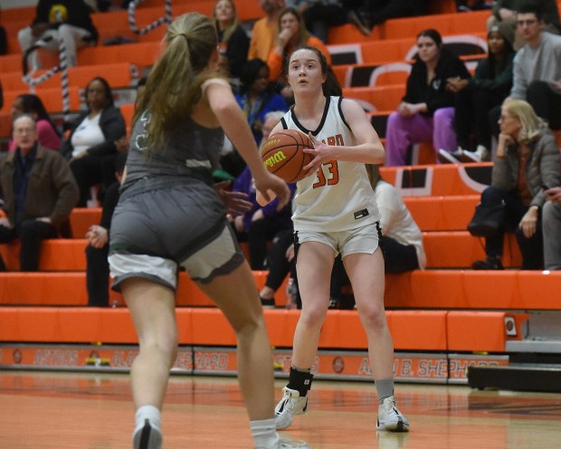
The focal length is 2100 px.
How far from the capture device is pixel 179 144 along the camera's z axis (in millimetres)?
6588

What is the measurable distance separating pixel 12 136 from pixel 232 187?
4.68 meters

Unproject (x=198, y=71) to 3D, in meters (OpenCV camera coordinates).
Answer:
(-0.25, -0.48, 6.54)

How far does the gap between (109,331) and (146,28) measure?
31.0 feet

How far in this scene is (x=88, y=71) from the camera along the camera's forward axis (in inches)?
897

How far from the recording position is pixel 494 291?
44.4ft

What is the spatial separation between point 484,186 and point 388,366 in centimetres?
682

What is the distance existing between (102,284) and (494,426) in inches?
280

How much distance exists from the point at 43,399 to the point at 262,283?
3560 millimetres

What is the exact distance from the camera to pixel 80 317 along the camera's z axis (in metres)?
15.3

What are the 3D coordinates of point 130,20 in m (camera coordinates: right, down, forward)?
(-1.72, -2.34, 24.10)

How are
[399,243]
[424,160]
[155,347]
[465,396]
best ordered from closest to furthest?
[155,347] < [465,396] < [399,243] < [424,160]

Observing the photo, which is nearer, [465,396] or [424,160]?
[465,396]

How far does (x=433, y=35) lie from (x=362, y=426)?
798cm

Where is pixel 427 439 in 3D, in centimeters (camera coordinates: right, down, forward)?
(59, 86, 846)

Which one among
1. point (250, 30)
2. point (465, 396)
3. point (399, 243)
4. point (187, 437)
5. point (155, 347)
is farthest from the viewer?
point (250, 30)

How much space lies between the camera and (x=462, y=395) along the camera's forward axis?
11783mm

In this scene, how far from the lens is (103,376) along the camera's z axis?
47.9 feet

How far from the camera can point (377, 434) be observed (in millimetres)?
8784

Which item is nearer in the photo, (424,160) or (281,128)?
(281,128)

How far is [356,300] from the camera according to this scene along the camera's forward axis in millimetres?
9193

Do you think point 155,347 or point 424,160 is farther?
point 424,160

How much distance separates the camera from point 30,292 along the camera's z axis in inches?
667
